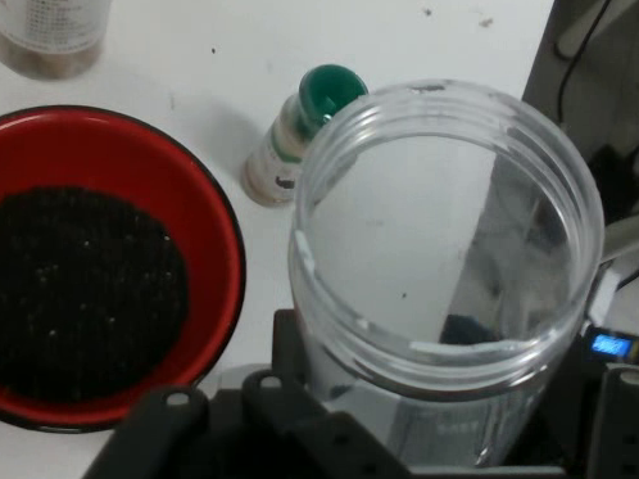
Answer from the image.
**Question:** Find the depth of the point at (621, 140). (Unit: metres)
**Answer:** Its depth is about 1.288m.

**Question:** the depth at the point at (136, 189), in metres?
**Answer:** It's 0.404m away.

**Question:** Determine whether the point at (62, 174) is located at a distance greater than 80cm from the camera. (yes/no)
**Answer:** no

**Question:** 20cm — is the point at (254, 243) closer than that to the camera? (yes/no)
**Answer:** no

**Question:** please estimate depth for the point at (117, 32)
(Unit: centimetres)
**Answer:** 46.0cm, roughly.

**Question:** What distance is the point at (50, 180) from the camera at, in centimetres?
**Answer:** I'd estimate 39.4cm.

